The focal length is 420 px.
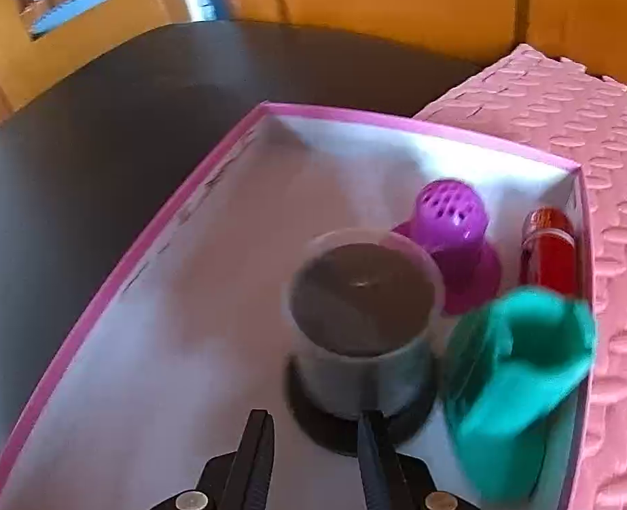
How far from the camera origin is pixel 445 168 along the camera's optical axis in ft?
0.731

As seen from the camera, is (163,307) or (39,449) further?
(163,307)

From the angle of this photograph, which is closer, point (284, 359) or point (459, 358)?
point (459, 358)

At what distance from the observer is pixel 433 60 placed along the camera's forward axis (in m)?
0.419

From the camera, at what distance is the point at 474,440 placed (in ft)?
0.415

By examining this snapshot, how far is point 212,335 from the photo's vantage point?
177 mm

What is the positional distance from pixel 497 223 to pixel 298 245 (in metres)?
0.101

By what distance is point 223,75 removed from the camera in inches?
18.65

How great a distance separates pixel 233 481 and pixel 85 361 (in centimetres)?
11.3

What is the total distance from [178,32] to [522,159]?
727 mm

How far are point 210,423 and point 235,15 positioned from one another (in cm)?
78.8

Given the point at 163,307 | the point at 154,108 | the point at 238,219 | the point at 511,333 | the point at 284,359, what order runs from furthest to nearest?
the point at 154,108 → the point at 238,219 → the point at 163,307 → the point at 284,359 → the point at 511,333

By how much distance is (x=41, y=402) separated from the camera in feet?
0.451

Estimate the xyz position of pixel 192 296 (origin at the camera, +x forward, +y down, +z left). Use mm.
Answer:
(193, 19, 58)

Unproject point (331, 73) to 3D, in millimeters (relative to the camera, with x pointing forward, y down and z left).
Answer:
(416, -194, -19)

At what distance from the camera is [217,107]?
0.407 m

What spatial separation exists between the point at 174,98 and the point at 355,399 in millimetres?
440

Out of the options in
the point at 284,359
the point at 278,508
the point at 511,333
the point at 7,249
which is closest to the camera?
the point at 511,333

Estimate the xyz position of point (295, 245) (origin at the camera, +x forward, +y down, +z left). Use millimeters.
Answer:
(205, -5, 9)

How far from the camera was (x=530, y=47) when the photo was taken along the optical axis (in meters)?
0.356

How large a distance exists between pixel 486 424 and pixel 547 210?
0.106 meters

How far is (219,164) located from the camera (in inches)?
8.74

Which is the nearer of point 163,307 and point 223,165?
point 163,307
